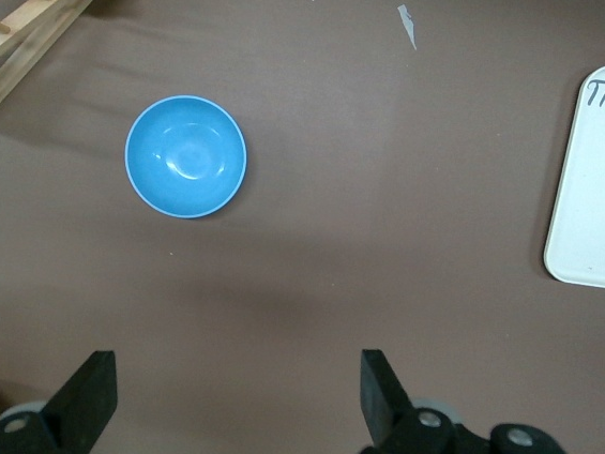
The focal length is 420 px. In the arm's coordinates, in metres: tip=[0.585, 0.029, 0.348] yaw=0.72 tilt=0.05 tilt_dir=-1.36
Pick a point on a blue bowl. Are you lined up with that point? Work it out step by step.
Blue bowl: at (185, 156)
Going straight down, the gripper lands at: (265, 213)
Error right in the picture ≈ -0.094 m
Error up in the picture ≈ 0.072 m
Picture right, in the arm's axes = (cos(yaw), sin(yaw)) = (cos(0.72), sin(0.72)) = (0.752, 0.659)
Picture up, in the arm's axes = (-sin(yaw), cos(yaw)) = (-0.659, 0.752)
Move = error right × picture right + error up × picture up = -0.094 × (0.752, 0.659) + 0.072 × (-0.659, 0.752) = (-0.118, -0.008) m
Goal = tip + move = (0.585, 0.029) + (-0.118, -0.008) = (0.467, 0.021) m
Distance to move = √((-0.118)² + (-0.008)²) = 0.118 m
Lined up (within 0.02 m)? 0.118 ≥ 0.02, so no
